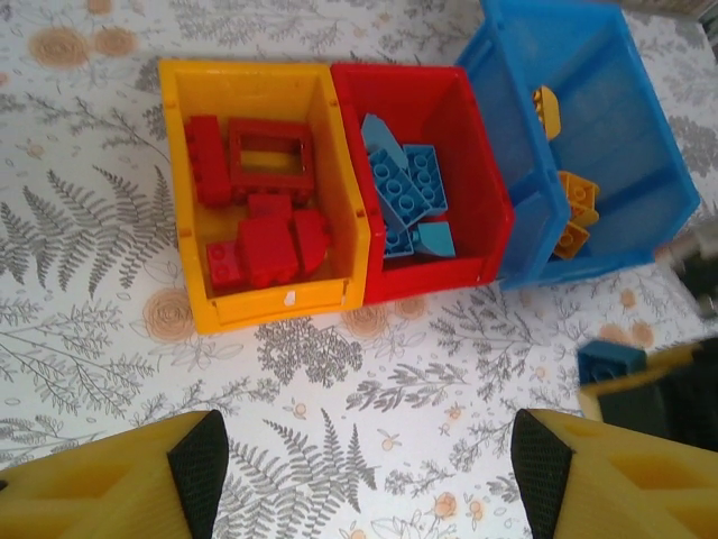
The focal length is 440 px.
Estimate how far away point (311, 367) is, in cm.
33.7
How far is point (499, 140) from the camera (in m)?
0.36
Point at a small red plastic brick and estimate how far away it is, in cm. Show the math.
Position in the image: (226, 270)
Edge pixels: (222, 242), (230, 288)
Apparent size = √((230 − 222)² + (288 − 242)²) = 47 px
Actual size ≈ 3.4 cm
Depth = focal length × actual size / apparent size = 440 × 3.4 / 47 = 31.8 cm
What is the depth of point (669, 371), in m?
0.21
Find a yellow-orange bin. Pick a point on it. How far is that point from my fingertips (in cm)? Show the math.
Where the fingertips would meet: pixel (371, 430), depth ≈ 9.4 cm
Yellow-orange bin: pixel (290, 92), depth ≈ 33.0 cm
Ahead = object depth − fingertip depth = 33.0 − 9.4 = 23.6 cm
Right of the fingertips ≈ -5.7 cm
Down from the fingertips ≈ -16.9 cm
Straight-line distance = √(ahead² + right² + down²) = √(23.6² + (-5.7)² + (-16.9)²) = 29.6 cm
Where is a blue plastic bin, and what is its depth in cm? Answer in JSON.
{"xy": [567, 45], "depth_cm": 42.6}
